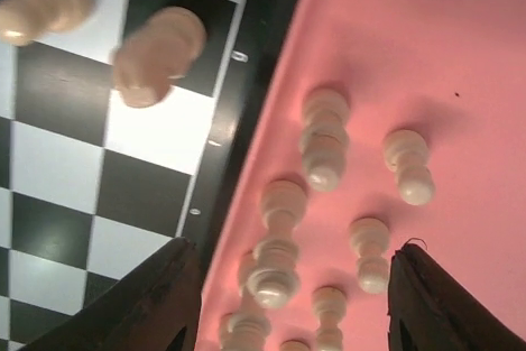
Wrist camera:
How far must the fingertips go to be at the pink tray seen at (495, 10)? Answer: 3.8 in
